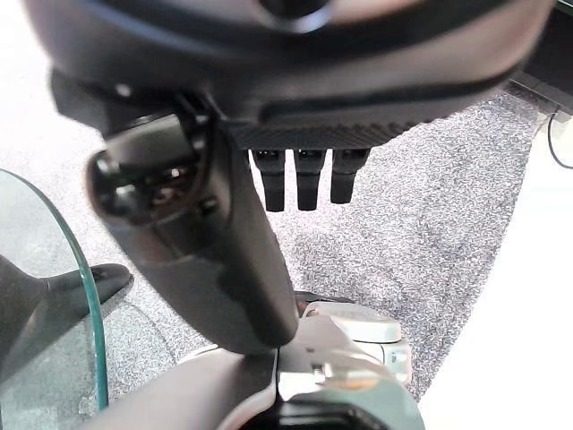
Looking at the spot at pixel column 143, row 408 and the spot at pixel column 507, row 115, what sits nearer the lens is the spot at pixel column 143, row 408.
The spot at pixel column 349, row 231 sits 637 millimetres from the camera.
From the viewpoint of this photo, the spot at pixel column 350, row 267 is 621 millimetres away.
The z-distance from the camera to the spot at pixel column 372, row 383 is 86 millimetres.
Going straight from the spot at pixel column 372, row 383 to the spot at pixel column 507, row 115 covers 835 millimetres.
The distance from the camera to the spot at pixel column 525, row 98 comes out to 666 millimetres.
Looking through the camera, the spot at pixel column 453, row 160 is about 649 millimetres away.
